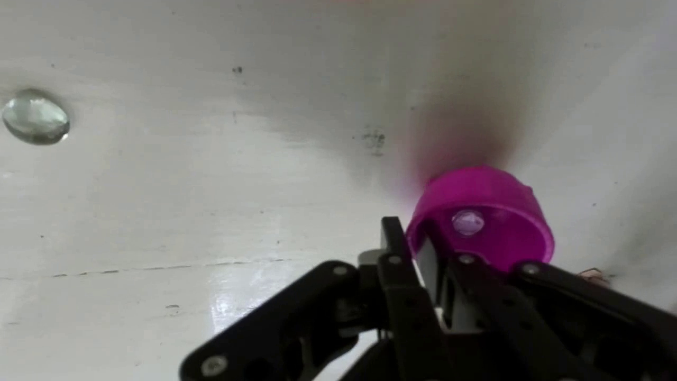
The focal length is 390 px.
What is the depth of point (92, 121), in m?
0.14
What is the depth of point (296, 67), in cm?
14.4
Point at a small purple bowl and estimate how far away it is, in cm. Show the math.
Pixel: (479, 190)
Opposite edges: (416, 206), (549, 227)
Apparent size = √((549 − 416)² + (227 − 206)²) = 135 px
Actual size ≈ 5.2 cm
Distance = focal length × actual size ÷ apparent size = 390 × 5.2 ÷ 135 = 15.0 cm
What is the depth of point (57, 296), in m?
0.19
